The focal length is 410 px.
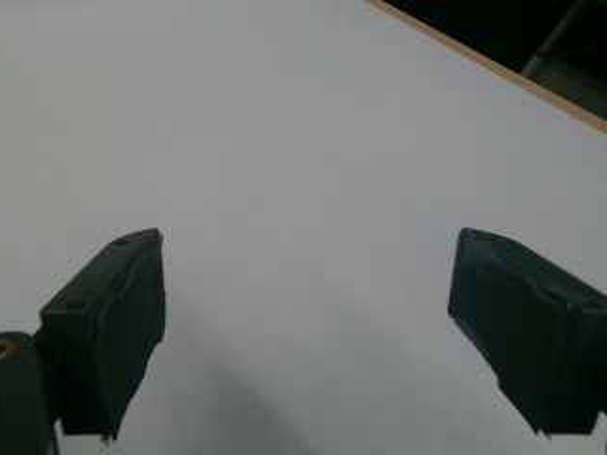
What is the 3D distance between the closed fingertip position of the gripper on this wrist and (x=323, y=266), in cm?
6.8

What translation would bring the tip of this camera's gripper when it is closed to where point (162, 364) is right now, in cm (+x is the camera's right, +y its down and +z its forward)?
(-4.6, 3.9, 1.9)

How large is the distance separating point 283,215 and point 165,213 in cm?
5.4

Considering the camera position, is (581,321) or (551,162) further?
(551,162)

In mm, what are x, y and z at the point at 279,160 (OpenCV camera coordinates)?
(-13, -36, 220)

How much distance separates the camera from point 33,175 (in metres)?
0.165

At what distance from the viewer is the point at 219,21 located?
310mm

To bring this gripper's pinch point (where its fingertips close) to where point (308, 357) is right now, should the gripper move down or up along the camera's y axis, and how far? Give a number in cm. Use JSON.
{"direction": "down", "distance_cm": 4.1}

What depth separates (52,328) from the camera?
0.198ft

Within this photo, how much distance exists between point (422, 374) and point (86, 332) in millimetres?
133

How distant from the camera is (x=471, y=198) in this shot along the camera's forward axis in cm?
24.8

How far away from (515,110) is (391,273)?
0.239m

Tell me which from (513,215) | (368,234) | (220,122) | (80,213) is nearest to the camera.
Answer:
(80,213)

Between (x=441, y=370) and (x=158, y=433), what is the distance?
0.106 meters

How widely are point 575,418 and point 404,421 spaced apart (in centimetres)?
8.3

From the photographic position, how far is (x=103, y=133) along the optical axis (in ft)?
0.637

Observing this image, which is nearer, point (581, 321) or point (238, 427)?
point (581, 321)

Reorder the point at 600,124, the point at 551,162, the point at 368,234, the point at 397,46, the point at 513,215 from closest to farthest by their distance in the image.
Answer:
1. the point at 368,234
2. the point at 513,215
3. the point at 551,162
4. the point at 397,46
5. the point at 600,124

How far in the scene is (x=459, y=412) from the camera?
0.154 metres

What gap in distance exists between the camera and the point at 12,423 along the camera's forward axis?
0.046 meters

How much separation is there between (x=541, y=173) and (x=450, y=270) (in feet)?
0.457

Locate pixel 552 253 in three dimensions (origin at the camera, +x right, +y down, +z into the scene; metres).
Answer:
(0.135, 0.014, 0.235)

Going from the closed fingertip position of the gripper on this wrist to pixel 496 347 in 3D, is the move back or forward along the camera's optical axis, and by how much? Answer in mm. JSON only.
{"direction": "back", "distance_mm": 28}

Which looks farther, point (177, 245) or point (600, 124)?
point (600, 124)

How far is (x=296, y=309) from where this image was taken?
16.2 cm

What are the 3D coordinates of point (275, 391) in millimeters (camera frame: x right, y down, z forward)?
(-9, 55, 138)

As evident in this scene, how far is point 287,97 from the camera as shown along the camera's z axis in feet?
0.864
